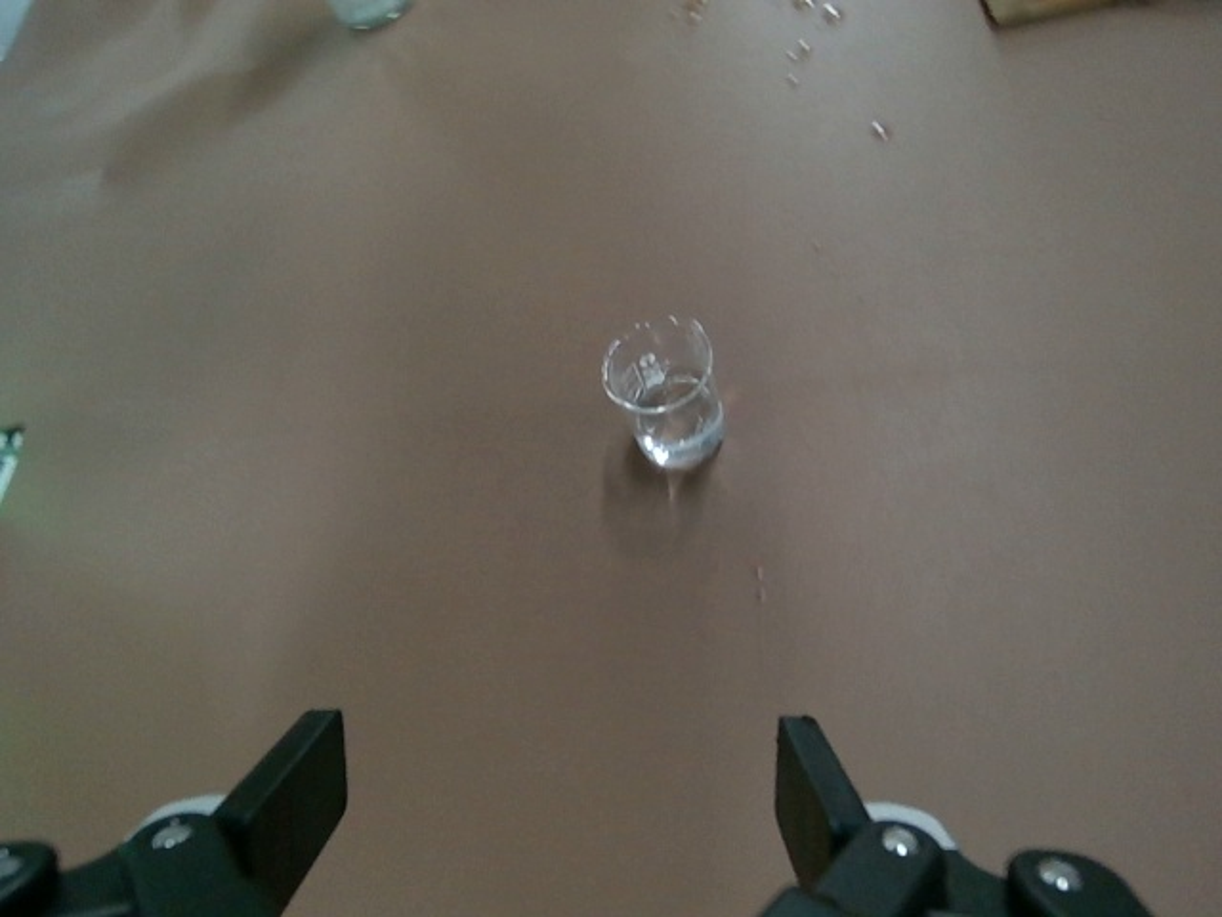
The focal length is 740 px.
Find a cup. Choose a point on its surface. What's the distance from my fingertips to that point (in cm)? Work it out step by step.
Where the fingertips would meet: pixel (567, 730), depth: about 16.4 cm
Cup: pixel (655, 367), depth: about 38.8 cm
Forward = object depth - fingertip depth = 38.8 - 16.4 = 22.4 cm
Right of the fingertips: about 3.2 cm
Down from the fingertips: about -10.9 cm
Straight-line distance = sqrt(forward^2 + right^2 + down^2) = sqrt(22.4^2 + 3.2^2 + (-10.9)^2) = 25.1 cm
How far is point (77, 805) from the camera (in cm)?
35.8
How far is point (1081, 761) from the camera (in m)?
0.265
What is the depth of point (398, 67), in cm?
58.3
